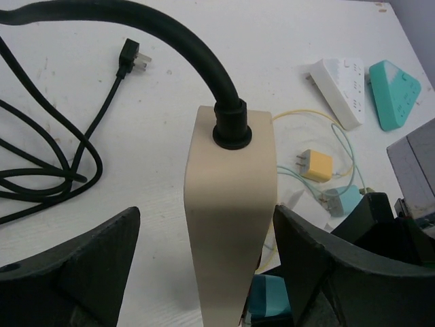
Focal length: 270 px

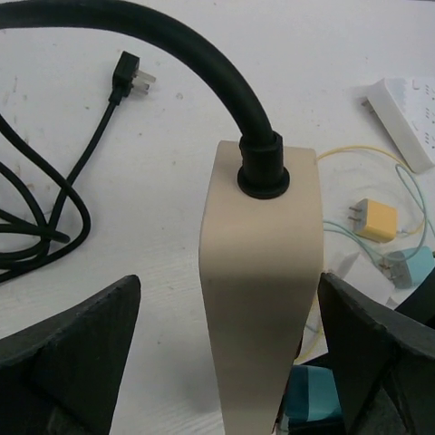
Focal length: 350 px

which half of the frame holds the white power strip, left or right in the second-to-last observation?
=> right
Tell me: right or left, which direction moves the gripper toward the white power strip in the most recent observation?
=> right
